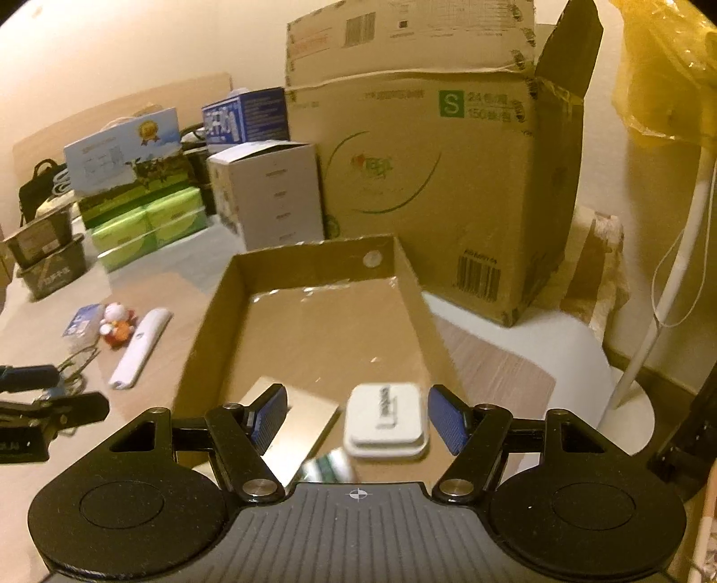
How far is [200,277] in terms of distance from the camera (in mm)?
506

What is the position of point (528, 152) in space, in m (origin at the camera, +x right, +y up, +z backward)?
(0.152, 0.140, -0.247)

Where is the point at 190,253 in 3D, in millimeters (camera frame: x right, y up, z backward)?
(-322, 111, -587)

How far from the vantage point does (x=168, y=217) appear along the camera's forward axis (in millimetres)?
612

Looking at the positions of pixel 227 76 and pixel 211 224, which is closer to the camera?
pixel 211 224

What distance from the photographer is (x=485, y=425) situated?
0.266ft

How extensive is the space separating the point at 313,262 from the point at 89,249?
0.64 meters

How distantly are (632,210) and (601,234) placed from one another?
23.6 cm

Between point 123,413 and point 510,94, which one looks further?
point 123,413

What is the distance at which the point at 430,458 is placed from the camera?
240mm

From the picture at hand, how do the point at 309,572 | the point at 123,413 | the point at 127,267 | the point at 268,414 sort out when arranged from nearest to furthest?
1. the point at 309,572
2. the point at 268,414
3. the point at 123,413
4. the point at 127,267

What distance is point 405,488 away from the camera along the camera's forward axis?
0.189ft

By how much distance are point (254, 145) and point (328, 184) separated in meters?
0.13

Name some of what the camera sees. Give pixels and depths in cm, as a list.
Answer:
- flat gold rectangular router panel [301, 423]: 26.7 cm

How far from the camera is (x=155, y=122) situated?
1.772ft

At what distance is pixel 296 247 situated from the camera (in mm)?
413

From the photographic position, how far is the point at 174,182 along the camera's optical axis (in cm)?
63.9

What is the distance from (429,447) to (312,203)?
382mm
